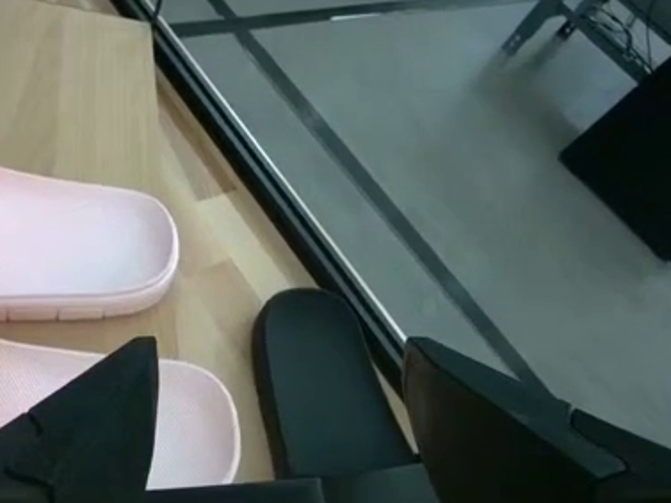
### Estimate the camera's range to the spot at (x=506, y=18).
~327.6 cm

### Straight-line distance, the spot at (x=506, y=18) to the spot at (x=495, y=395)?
~353.9 cm

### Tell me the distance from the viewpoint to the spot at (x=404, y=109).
~234.3 cm

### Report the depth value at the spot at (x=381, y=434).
~36.9 cm

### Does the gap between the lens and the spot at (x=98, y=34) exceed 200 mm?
yes

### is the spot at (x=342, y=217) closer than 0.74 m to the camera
no

